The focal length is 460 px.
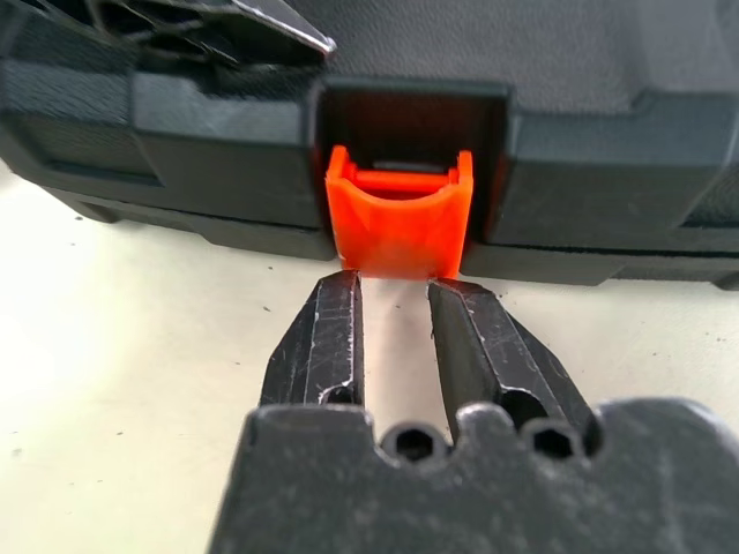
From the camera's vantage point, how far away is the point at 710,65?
0.08m

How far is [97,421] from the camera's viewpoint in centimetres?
11.9

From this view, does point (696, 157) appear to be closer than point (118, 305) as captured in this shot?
Yes

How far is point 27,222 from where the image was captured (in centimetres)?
14.9

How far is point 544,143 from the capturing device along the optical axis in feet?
0.25

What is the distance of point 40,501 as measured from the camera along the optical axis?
111 mm

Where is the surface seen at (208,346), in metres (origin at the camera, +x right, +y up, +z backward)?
(-0.043, -0.020, -0.125)

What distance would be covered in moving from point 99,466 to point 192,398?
0.03m

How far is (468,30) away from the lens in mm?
89

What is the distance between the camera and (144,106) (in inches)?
3.39

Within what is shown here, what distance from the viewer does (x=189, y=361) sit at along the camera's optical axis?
12.4cm

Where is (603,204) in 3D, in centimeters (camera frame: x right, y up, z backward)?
(4.4, 1.3, -8.5)

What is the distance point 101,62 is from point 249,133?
0.04 m

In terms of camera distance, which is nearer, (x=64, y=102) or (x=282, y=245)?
(x=64, y=102)

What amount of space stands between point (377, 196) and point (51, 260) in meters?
0.12

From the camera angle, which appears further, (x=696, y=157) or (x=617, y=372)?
(x=617, y=372)

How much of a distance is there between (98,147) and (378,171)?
0.06 metres
